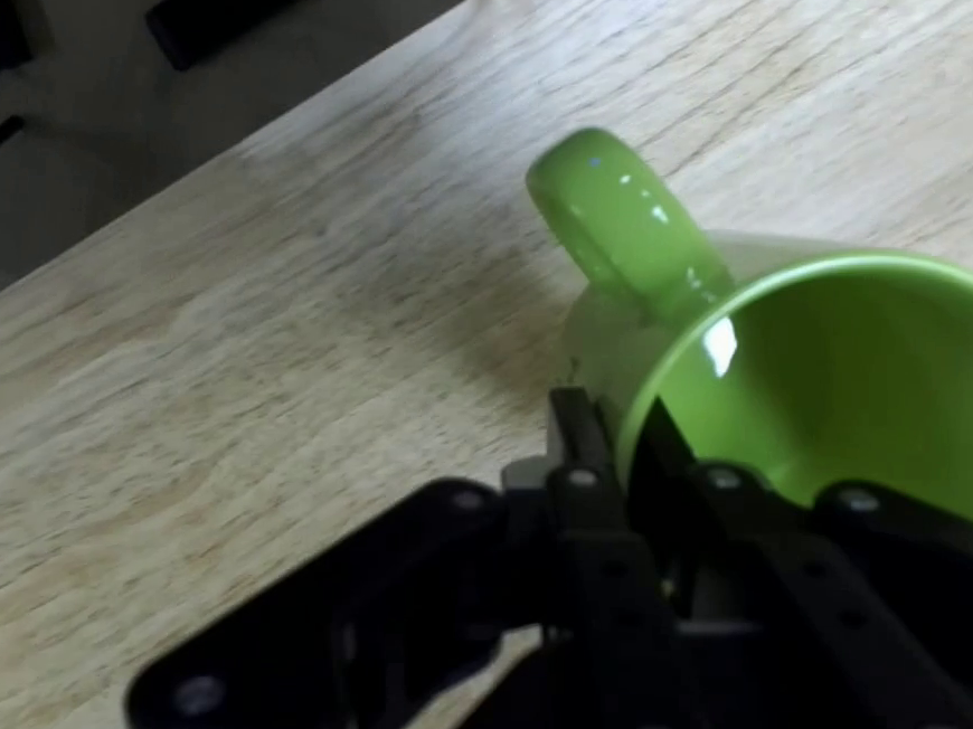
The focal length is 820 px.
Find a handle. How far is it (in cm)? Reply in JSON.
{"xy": [633, 240], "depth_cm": 17.1}
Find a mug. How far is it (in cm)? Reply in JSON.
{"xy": [842, 363], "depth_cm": 22.3}
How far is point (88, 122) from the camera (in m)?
0.959
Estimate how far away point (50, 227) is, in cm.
97.1
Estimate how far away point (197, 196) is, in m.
0.285
